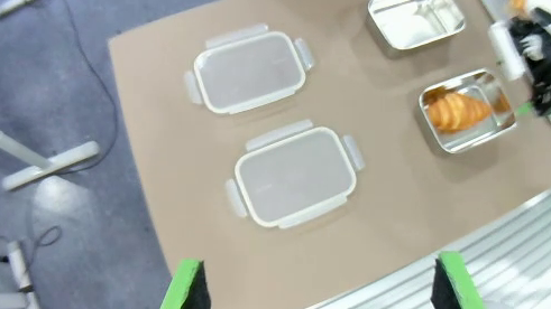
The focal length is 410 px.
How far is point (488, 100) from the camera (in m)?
0.760
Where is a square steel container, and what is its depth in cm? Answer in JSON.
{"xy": [479, 85], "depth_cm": 76.4}
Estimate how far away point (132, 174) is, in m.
1.510
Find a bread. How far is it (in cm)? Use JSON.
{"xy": [453, 113], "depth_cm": 70.9}
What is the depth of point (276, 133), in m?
0.697
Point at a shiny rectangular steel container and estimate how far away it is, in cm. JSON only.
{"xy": [414, 16], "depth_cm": 81.0}
